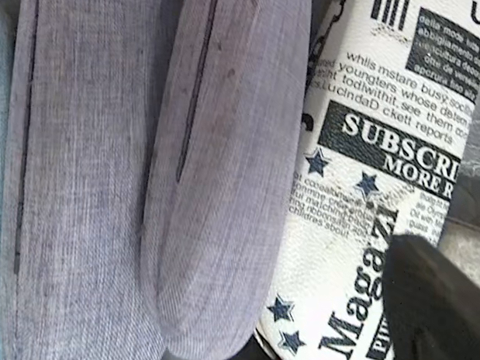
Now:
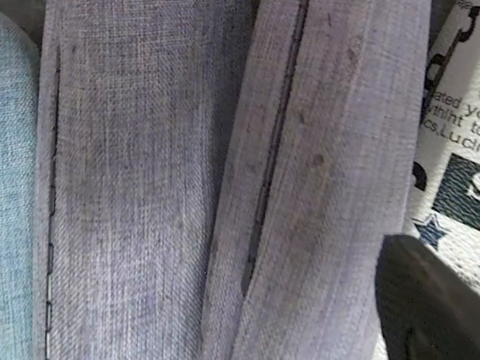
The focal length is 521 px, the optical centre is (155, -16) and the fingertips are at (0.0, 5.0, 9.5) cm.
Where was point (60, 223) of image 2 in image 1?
[34, 132]
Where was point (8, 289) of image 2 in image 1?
out of view
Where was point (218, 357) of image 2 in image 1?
[157, 234]
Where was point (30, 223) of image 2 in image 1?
[2, 149]
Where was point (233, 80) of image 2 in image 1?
[168, 36]
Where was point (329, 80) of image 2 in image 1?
[238, 18]
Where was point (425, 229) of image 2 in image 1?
[313, 160]
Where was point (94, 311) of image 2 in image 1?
[61, 197]
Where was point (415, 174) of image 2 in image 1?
[305, 117]
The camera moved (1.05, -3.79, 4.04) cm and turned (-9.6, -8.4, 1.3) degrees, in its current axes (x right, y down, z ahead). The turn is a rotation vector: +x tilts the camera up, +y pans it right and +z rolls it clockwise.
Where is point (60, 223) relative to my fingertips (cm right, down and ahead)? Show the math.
In image 1: (34, 132)
Lens distortion: small
With the camera's turn undone = (34, 132) rotated by (9.6, 8.4, -1.3) degrees = (117, 41)
Disparity in y = 41 - 223 = -182 px
Pixels from centre = 41 - (-16) = 57 px
Depth = (focal length * move down - pixels from centre * move ahead) / disparity = (521 * (-3.79) - 57 * 4.04) / (-182) = (-1974.59 - 230.28) / (-182) = -2204.87 / (-182) = 12.1 cm
Right of the camera: about -2.2 cm
Down from the camera: about 5.2 cm
From the fingertips = (right, down, depth) - fingertips = (-2.2, 5.2, 12.1) - (0.0, 5.0, 9.5) = (-2.2, 0.2, 2.6) cm
Would the fingertips close on that exact spot? no
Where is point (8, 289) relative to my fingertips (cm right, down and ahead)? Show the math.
In image 1: out of view, so can't triangulate
Estimated depth: about 13.8 cm
Right of the camera: about -3.9 cm
Down from the camera: about 7.6 cm
From the fingertips = (right, down, depth) - fingertips = (-3.9, 7.6, 13.8) - (0.0, 5.0, 9.5) = (-3.9, 2.6, 4.3) cm
Would the fingertips close on that exact spot? no
